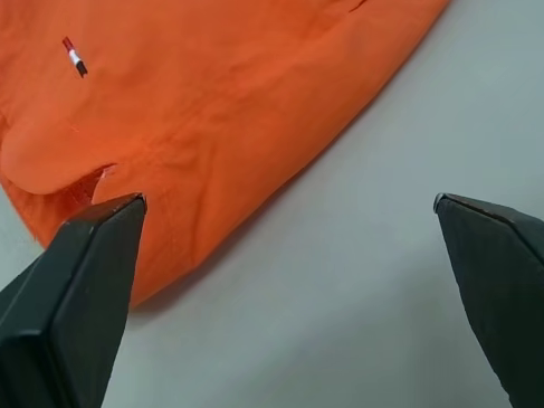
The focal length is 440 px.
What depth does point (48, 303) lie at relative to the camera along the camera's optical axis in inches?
2.35

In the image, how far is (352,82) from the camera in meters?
0.16

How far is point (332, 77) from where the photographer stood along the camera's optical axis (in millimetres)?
154

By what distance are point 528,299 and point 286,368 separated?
0.08 meters

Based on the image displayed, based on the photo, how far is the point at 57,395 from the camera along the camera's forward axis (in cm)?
6.4

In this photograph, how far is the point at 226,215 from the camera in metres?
0.15

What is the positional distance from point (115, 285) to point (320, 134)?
0.10 meters

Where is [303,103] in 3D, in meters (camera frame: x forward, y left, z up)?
(0.151, -0.011, 0.035)

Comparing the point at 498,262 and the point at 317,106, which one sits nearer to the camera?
the point at 498,262

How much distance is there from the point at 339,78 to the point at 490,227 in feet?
0.29

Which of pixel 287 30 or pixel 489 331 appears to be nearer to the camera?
pixel 489 331

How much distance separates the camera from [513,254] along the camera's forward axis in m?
0.08

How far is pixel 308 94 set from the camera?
0.15 meters

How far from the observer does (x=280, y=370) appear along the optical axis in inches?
5.28

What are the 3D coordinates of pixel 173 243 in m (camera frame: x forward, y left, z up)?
(0.140, 0.031, -0.012)

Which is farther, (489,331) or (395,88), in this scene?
(395,88)

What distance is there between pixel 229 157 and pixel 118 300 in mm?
72

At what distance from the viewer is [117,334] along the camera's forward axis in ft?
0.27

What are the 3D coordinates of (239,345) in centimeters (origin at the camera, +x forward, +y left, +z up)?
(14.2, 1.0, -4.5)

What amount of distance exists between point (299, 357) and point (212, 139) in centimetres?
7.3
